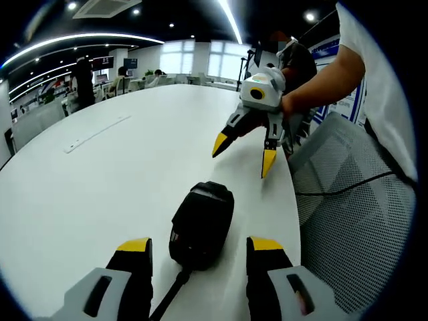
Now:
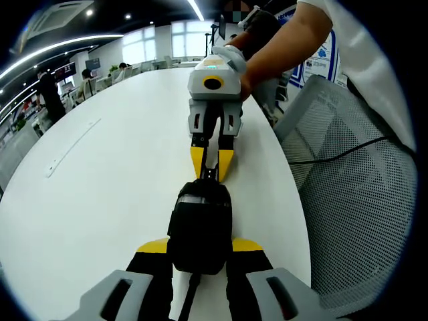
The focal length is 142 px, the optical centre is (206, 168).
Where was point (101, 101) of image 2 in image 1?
[133, 100]
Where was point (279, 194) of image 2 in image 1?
[281, 219]
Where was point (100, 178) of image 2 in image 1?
[119, 167]
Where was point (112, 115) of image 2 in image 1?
[141, 115]
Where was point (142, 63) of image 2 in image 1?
[177, 75]
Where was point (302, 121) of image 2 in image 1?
[316, 156]
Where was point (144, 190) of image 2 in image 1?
[158, 187]
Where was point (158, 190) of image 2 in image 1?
[171, 190]
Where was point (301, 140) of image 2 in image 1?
[312, 174]
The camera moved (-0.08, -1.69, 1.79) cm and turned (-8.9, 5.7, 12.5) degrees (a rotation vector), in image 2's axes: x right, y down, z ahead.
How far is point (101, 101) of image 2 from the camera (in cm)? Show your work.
Match in image 1: (133, 100)
Lens distortion: too large to triangulate
Estimated depth ~ 56.8 cm
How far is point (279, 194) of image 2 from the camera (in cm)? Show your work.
Match in image 1: (281, 219)
Lens distortion: too large to triangulate
Estimated depth ~ 20.1 cm
